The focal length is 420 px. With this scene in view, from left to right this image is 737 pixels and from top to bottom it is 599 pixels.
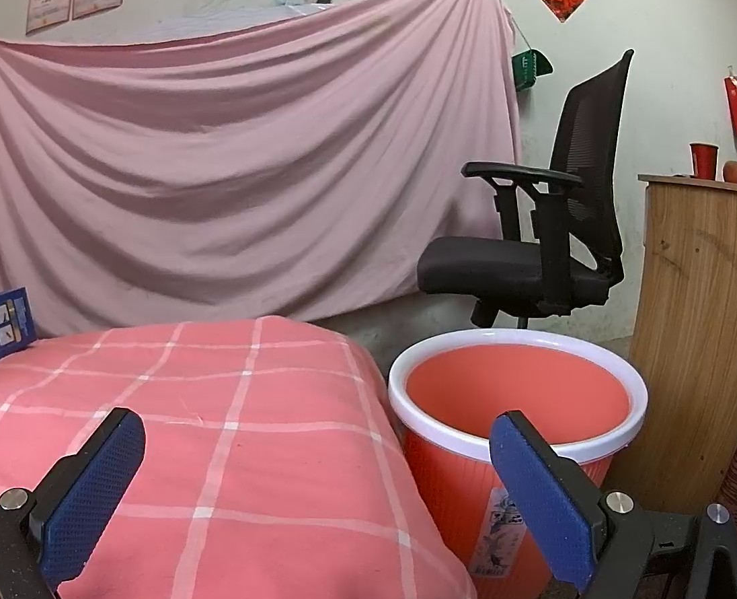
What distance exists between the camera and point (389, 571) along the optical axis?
0.540 feet

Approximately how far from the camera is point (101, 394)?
29.9 centimetres

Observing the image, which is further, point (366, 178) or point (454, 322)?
point (454, 322)

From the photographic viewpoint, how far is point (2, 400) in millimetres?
250

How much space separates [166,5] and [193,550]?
147.1 centimetres

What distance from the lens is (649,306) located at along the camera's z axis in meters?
0.740

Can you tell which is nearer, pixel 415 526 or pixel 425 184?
pixel 415 526

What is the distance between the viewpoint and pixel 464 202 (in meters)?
1.298

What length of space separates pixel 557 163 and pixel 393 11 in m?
0.707

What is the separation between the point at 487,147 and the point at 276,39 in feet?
2.471

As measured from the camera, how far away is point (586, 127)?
861 millimetres

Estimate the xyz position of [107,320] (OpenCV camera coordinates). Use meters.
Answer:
(-0.800, 0.067, 1.093)

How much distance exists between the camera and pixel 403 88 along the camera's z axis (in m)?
1.191

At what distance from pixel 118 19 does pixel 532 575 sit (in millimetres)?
1677

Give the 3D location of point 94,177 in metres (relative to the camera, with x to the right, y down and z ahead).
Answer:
(-0.810, -0.370, 1.001)

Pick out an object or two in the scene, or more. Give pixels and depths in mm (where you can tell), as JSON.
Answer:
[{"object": "black office chair", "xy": [538, 254]}, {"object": "bin", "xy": [518, 381], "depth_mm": 511}, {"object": "wooden cabinet", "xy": [713, 314]}]

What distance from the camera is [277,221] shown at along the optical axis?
1.190 m

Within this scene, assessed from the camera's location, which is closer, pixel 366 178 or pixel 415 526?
pixel 415 526
